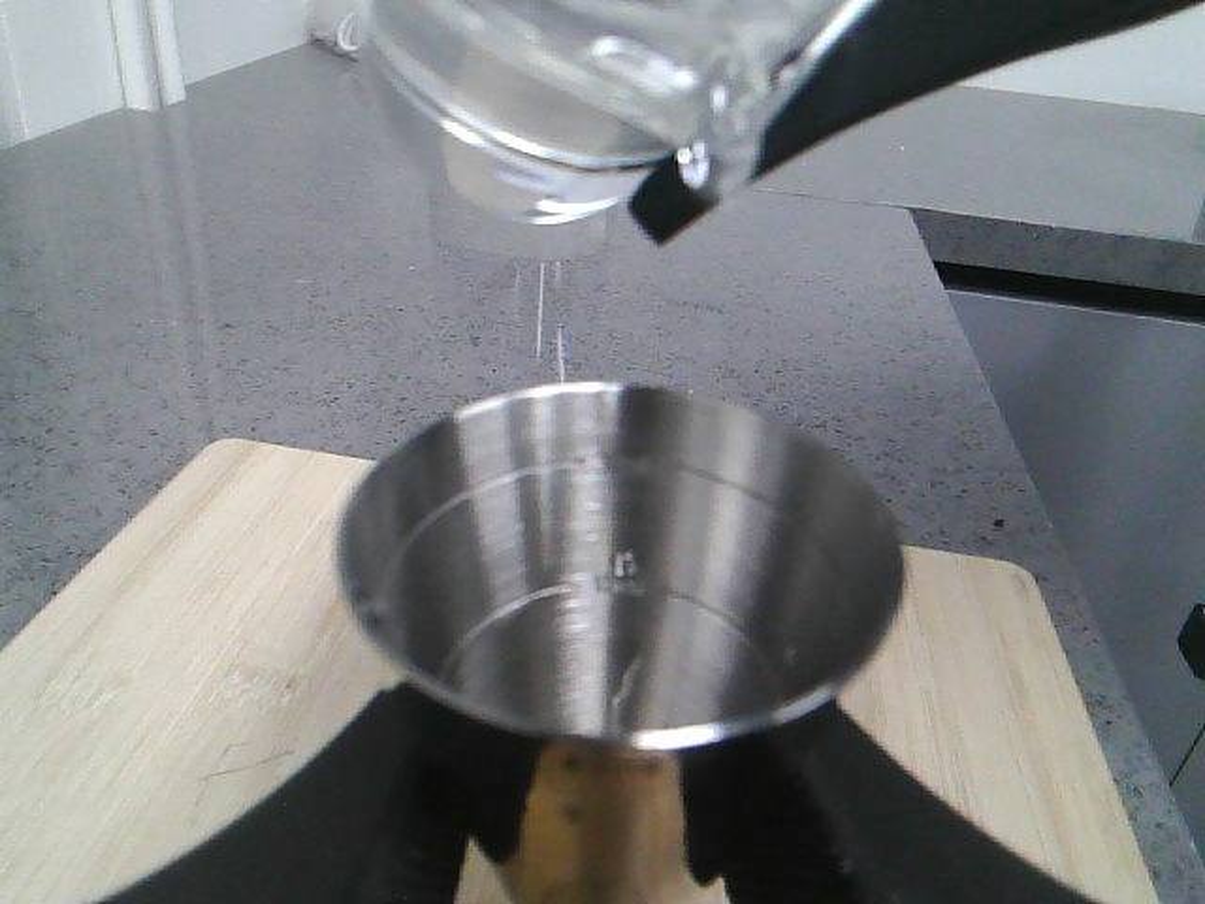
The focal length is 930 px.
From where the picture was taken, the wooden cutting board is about 24.2 centimeters away.
